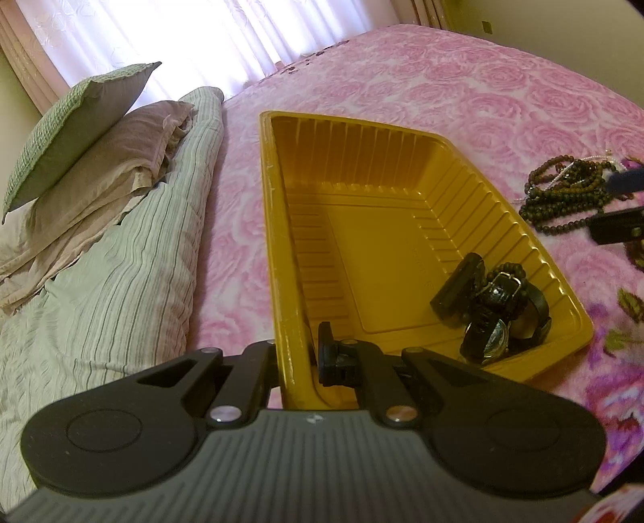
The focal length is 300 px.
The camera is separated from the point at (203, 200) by 49.8 cm.
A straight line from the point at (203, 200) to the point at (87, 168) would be 28.3 cm long.
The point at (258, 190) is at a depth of 50.3 cm.
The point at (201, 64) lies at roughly 147.6 cm from the camera.
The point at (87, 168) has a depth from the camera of 46.7 cm.
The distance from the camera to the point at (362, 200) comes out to 29.5 cm.
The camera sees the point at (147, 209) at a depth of 42.5 cm.
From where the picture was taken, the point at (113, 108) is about 46.5 cm away.
